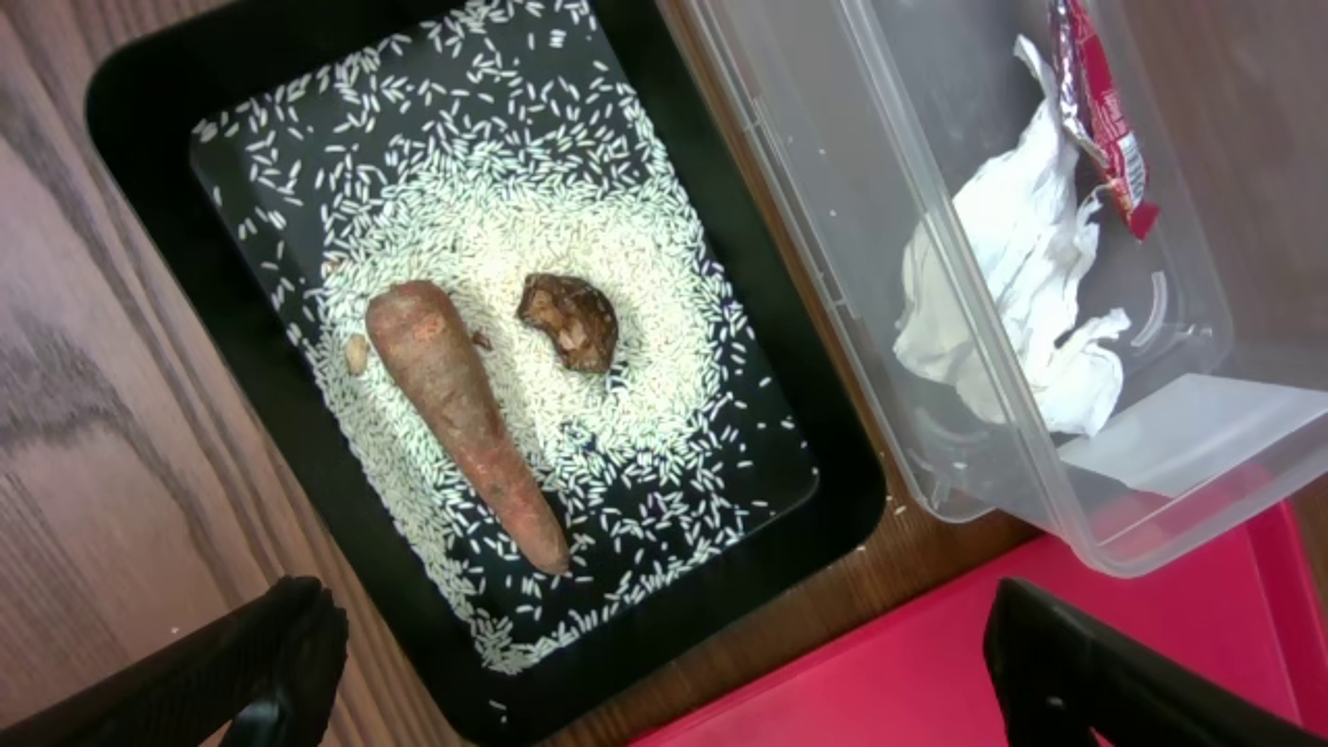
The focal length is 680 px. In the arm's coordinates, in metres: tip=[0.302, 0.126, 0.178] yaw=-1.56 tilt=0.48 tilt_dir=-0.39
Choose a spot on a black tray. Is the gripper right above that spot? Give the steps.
Black tray: pixel (144, 125)
Going straight down, the gripper lands at: (572, 447)
Error right in the picture ≈ -0.148 m
Error up in the picture ≈ 0.114 m
Picture right, in the arm's axes = (cos(yaw), sin(yaw)) = (cos(-1.56), sin(-1.56)) = (0.011, -1.000)
Picture up, in the arm's axes = (-sin(yaw), cos(yaw)) = (1.000, 0.011)
Move = error right × picture right + error up × picture up = -0.148 × (0.011, -1.000) + 0.114 × (1.000, 0.011) = (0.112, 0.149) m
Target = tip + move = (0.302, 0.126) + (0.112, 0.149) = (0.414, 0.275) m
Distance to move = √(0.112² + 0.149²) = 0.186 m
Lined up (within 0.02 m)? 0.186 ≥ 0.02, so no
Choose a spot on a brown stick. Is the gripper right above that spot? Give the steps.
Brown stick: pixel (467, 416)
Going straight down, the gripper lands at: (572, 447)
Error right in the picture ≈ -0.040 m
Error up in the picture ≈ 0.015 m
Picture right, in the arm's axes = (cos(yaw), sin(yaw)) = (cos(-1.56), sin(-1.56)) = (0.011, -1.000)
Picture up, in the arm's axes = (-sin(yaw), cos(yaw)) = (1.000, 0.011)
Move = error right × picture right + error up × picture up = -0.040 × (0.011, -1.000) + 0.015 × (1.000, 0.011) = (0.015, 0.040) m
Target = tip + move = (0.302, 0.126) + (0.015, 0.040) = (0.317, 0.166) m
Distance to move = √(0.015² + 0.040²) = 0.043 m
Lined up (within 0.02 m)? 0.043 ≥ 0.02, so no
